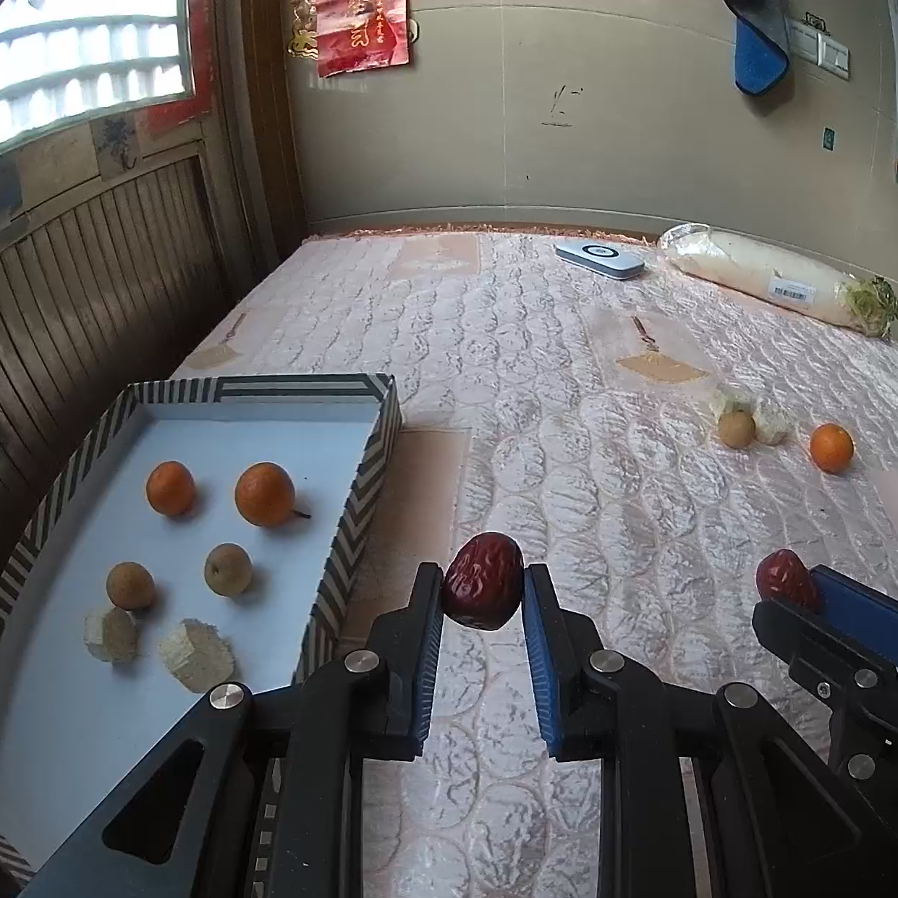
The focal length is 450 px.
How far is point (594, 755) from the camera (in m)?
0.067
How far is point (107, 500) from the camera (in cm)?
22.7
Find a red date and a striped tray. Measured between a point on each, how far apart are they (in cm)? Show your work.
Red date: pixel (483, 582), depth ≈ 11.1 cm
Striped tray: pixel (314, 403), depth ≈ 26.2 cm
Gap across the image ≈ 12.6 cm
Depth gap = 26.2 - 11.1 = 15.1 cm
Distance = √(gap across the image² + depth gap²) = √(12.6² + 15.1²) = 19.7 cm
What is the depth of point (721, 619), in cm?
17.9
